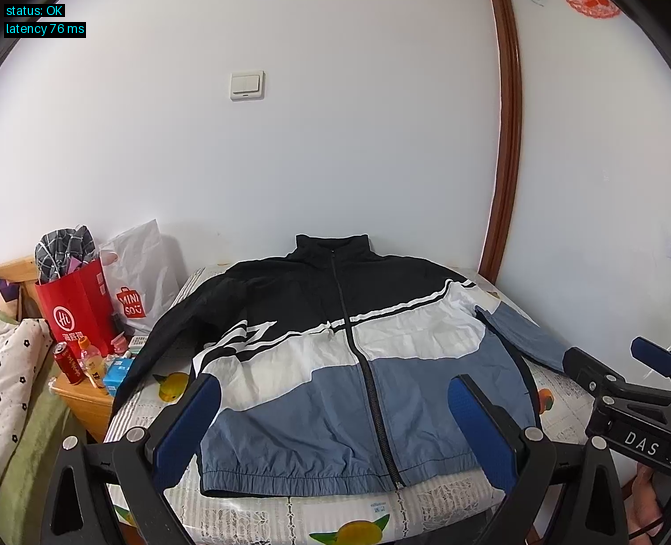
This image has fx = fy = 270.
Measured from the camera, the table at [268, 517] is 7.3 inches away.
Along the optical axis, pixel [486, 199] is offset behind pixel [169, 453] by 29.2 inches.
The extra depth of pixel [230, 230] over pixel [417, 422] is 16.7 inches.
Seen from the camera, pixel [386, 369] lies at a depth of 14.3 inches.
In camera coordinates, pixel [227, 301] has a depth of 19.2 inches.
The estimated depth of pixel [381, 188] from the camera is 29.3 inches.
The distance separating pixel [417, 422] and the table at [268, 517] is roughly 8.4 inches.
